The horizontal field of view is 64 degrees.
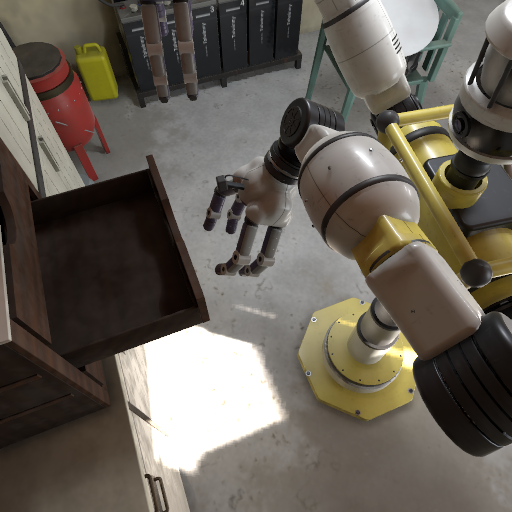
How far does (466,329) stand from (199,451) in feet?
5.445

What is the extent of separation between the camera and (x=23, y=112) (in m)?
1.270

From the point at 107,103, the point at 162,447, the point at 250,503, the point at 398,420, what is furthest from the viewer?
the point at 107,103

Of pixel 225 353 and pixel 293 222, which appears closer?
pixel 225 353

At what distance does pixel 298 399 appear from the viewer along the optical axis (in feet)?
6.319

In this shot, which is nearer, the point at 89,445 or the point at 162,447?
the point at 89,445

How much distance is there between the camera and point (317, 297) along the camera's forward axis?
86.45 inches

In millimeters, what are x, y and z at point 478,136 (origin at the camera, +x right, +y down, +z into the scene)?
(382, -205, 704)

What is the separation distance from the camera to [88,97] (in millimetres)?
3015

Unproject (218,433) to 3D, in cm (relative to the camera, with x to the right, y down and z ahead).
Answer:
(-16.9, 80.0, 184.9)

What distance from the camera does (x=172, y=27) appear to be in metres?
2.576

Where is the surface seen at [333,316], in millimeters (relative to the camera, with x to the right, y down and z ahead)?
(395, 309, 2091)

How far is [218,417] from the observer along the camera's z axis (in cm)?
188.4

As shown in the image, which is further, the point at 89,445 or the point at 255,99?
the point at 255,99

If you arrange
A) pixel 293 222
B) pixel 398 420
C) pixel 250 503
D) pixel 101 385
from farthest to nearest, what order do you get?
pixel 293 222, pixel 398 420, pixel 250 503, pixel 101 385

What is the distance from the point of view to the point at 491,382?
392 mm

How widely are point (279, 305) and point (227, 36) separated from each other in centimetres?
186.6

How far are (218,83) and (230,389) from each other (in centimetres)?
226.4

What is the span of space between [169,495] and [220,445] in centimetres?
49.1

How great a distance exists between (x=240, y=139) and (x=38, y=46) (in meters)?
1.258

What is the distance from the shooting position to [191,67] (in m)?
0.797

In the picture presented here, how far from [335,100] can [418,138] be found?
2158 millimetres

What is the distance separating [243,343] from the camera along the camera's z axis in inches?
81.25
